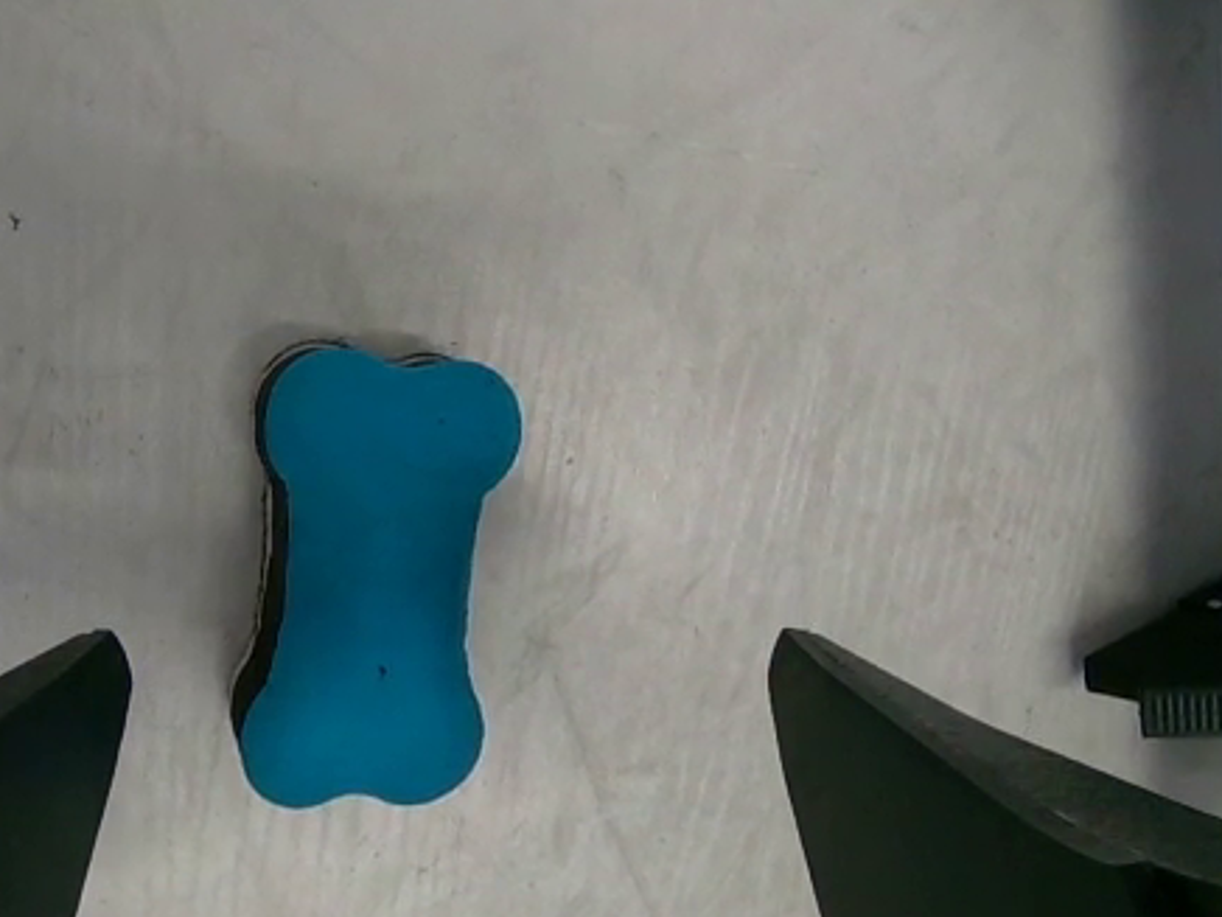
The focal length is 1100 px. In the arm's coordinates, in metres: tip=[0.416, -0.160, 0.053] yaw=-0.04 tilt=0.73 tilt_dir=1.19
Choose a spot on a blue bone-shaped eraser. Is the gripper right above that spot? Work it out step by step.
Blue bone-shaped eraser: at (368, 584)
Going straight down, the gripper lands at: (408, 617)
Gap right in the picture ≈ -0.006 m
Gap up in the picture ≈ 0.006 m
Picture right, in the arm's axes = (cos(yaw), sin(yaw)) = (cos(-0.04), sin(-0.04)) = (0.999, -0.040)
Picture up, in the arm's axes = (-sin(yaw), cos(yaw)) = (0.040, 0.999)
Move = gap right × picture right + gap up × picture up = -0.006 × (0.999, -0.040) + 0.006 × (0.040, 0.999) = (-0.006, 0.006) m
New position = tip + move = (0.416, -0.160) + (-0.006, 0.006) = (0.410, -0.154) m
Distance to move = √((-0.006)² + 0.006²) = 0.008 m
Lined up (within 0.02 m)? 0.008 < 0.02, so yes
